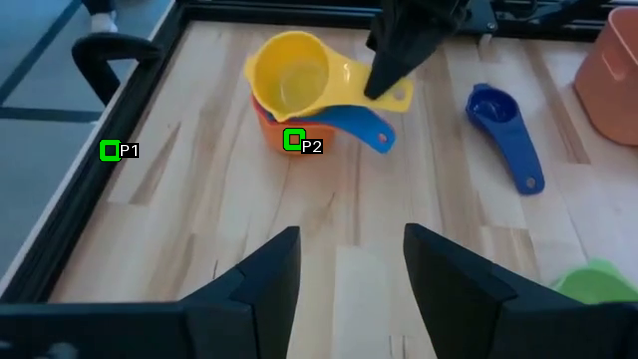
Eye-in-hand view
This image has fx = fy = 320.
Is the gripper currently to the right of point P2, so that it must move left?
yes
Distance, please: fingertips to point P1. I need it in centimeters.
31.3 cm
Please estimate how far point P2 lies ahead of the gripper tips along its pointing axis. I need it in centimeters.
20.1 cm
